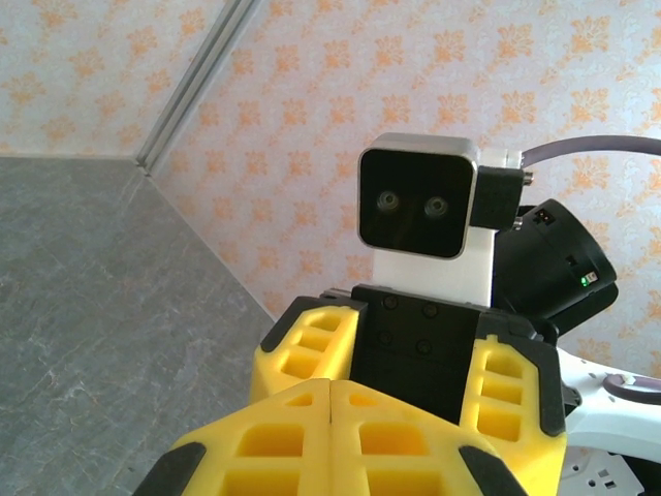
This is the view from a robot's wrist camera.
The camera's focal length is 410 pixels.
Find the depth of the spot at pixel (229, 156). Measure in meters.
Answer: Roughly 0.816 meters
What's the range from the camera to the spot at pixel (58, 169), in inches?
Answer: Roughly 25.6 inches
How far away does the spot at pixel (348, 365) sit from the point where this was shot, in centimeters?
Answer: Roughly 14.6 centimeters
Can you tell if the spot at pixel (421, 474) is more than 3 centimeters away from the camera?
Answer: Yes
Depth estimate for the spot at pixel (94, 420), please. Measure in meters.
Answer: Roughly 0.423 meters
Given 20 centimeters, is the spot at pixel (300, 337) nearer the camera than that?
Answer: Yes
